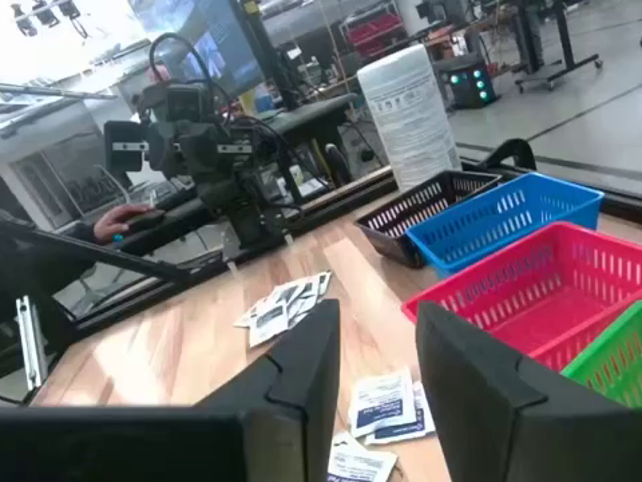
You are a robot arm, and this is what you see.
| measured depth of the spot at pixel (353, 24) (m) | 3.871 |
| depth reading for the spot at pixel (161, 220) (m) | 1.053 |
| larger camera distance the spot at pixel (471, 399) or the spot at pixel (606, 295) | spot at pixel (606, 295) |
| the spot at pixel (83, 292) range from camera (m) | 0.792 |
